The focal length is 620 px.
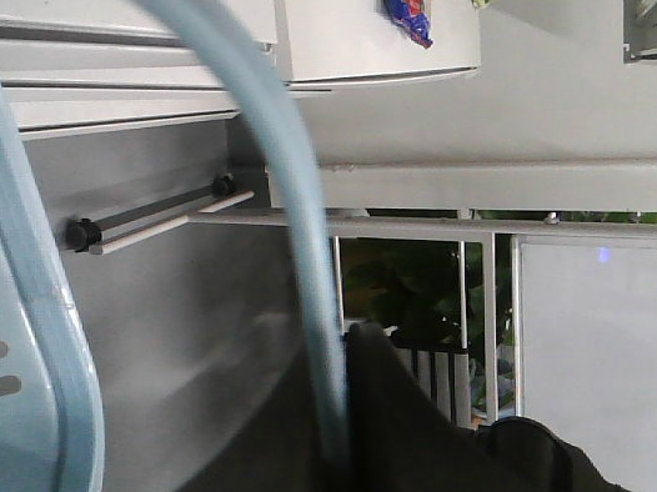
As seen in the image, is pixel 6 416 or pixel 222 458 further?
pixel 6 416

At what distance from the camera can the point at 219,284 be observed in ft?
5.23

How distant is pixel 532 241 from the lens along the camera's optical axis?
43.58 inches

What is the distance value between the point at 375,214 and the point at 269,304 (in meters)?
0.48

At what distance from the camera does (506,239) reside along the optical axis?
1173 millimetres

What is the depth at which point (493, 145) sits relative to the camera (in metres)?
1.35

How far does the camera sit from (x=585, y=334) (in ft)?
3.63

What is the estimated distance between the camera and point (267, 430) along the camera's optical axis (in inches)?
3.16

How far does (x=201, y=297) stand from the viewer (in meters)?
1.53

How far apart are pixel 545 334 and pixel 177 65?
946 millimetres

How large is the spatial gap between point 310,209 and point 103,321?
4.105 feet

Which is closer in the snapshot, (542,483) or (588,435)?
(542,483)

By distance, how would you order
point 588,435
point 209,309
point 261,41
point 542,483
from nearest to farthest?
1. point 542,483
2. point 261,41
3. point 588,435
4. point 209,309

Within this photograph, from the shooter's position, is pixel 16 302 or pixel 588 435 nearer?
pixel 16 302

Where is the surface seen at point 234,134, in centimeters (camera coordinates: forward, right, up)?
(158.9, -24.6, 29.2)

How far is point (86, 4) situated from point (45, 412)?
0.18 meters

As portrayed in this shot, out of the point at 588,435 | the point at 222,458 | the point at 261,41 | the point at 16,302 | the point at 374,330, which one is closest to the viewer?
the point at 222,458

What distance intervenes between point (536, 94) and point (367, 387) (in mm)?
1321

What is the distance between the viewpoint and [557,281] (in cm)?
110.8

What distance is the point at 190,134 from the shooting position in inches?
57.16

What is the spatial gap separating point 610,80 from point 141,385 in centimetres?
117.3

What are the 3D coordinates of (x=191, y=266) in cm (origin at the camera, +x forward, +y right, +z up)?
(148.7, -32.8, -4.9)

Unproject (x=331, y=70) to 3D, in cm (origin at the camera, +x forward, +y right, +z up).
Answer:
(54.8, 0.3, 15.9)
